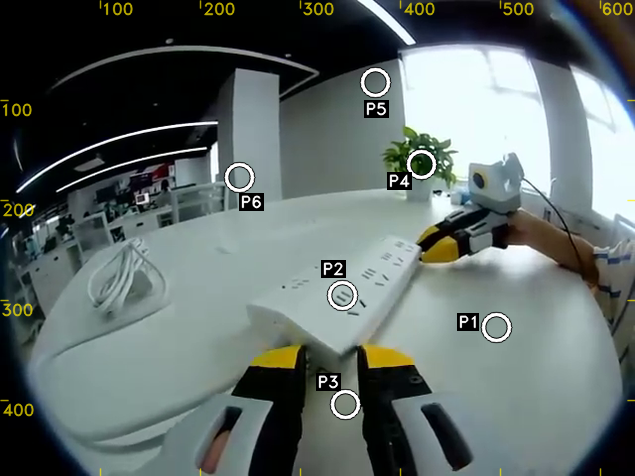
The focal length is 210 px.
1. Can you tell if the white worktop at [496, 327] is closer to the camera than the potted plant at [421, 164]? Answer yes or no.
yes
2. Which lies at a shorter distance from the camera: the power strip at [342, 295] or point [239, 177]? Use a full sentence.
Between the power strip at [342, 295] and point [239, 177], the one that comes first in depth is the power strip at [342, 295].
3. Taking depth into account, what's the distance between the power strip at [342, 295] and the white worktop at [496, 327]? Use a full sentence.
Measured point to point, the power strip at [342, 295] and the white worktop at [496, 327] are 0.15 m apart.
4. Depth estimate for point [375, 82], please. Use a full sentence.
The estimated depth of point [375, 82] from the camera is 2.01 m.
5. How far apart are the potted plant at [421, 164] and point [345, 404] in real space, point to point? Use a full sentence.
The real-world distance between the potted plant at [421, 164] and point [345, 404] is approximately 0.94 m.
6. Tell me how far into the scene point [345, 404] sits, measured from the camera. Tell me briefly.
Along the camera's viewing axis, point [345, 404] is 0.10 m out.
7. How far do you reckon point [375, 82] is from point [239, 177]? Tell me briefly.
Straight-line distance, point [375, 82] to point [239, 177]: 2.24 m.
